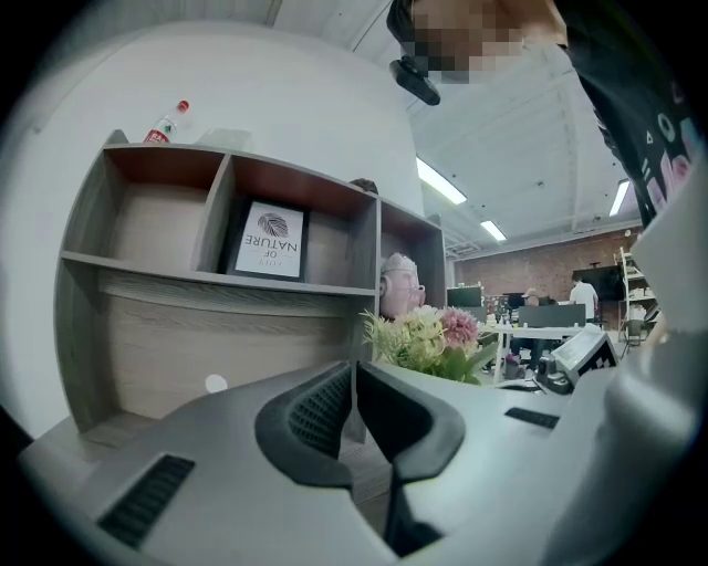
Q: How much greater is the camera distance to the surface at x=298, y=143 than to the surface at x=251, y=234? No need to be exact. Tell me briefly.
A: Approximately 9 cm.
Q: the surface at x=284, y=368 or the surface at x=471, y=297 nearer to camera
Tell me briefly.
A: The surface at x=284, y=368, it seems.
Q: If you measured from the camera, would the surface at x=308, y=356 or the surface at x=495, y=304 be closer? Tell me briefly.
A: Should be the surface at x=308, y=356.
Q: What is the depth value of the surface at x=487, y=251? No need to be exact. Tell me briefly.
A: Looks like 373 cm.
